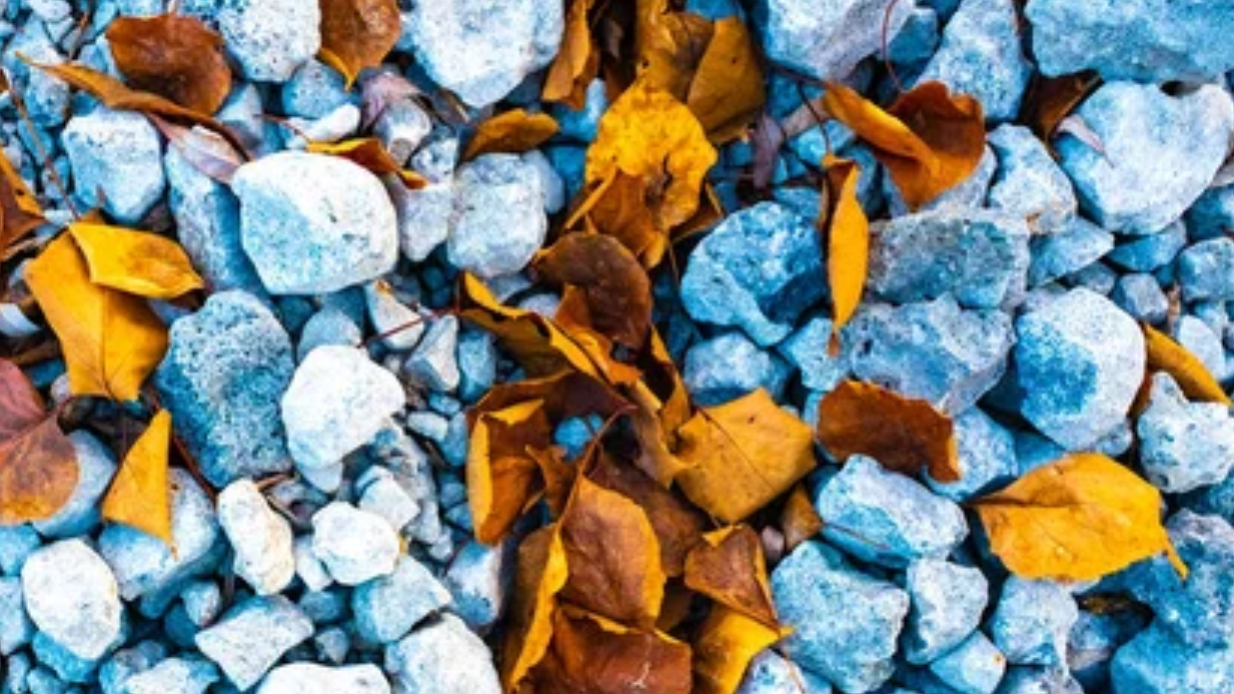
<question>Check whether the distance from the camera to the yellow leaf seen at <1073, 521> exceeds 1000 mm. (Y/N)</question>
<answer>N</answer>
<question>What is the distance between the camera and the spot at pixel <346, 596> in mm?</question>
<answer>Maybe 570 mm.</answer>
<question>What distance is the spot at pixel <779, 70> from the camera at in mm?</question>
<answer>I'd estimate 608 mm.</answer>
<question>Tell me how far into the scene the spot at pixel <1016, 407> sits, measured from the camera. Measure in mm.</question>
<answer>Its depth is about 600 mm.</answer>
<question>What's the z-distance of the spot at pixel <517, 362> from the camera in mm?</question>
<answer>Roughly 601 mm.</answer>
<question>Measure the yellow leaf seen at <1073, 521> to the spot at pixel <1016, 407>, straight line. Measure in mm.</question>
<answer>About 41 mm.</answer>
